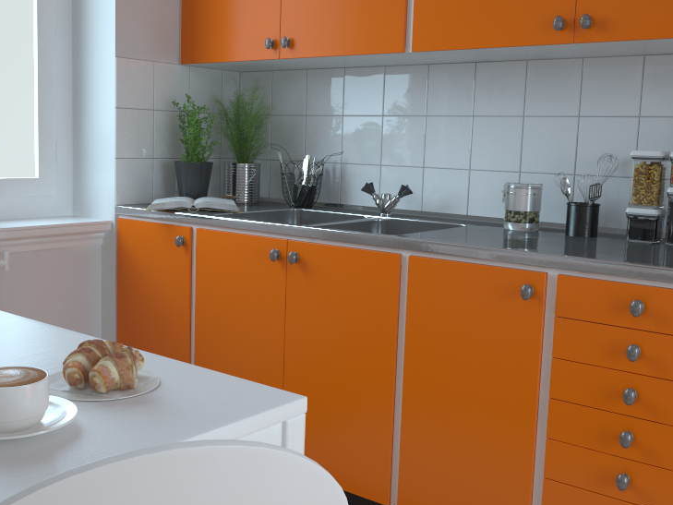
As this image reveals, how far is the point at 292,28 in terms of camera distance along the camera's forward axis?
287 cm

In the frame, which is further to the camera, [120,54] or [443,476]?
[120,54]

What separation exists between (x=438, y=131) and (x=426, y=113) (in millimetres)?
85

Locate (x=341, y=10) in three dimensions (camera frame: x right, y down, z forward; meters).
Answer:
(0.01, -0.81, 2.74)

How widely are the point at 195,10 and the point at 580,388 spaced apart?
6.67ft

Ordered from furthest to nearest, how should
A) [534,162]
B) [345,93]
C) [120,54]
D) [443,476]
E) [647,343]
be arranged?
1. [345,93]
2. [120,54]
3. [534,162]
4. [443,476]
5. [647,343]

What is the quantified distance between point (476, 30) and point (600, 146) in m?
0.56

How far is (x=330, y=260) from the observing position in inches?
97.0

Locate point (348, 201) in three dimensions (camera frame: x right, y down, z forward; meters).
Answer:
(0.05, -0.20, 3.23)

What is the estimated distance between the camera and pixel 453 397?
7.39ft

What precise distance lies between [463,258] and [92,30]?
1.74 m

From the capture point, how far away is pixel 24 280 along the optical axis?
286 centimetres

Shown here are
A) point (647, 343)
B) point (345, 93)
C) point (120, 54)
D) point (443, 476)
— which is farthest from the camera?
point (345, 93)

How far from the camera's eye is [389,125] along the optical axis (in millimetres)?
3086

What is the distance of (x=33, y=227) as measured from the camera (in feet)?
9.17

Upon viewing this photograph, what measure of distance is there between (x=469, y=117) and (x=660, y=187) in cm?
76

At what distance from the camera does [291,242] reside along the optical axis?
2547 mm

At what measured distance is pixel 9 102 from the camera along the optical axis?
115 inches

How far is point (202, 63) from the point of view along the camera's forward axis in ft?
10.3

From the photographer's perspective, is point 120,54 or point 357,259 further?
point 120,54

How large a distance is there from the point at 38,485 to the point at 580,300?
1607mm

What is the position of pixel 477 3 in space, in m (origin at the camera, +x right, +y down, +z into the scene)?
(0.42, -0.74, 2.44)

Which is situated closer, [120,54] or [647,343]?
[647,343]
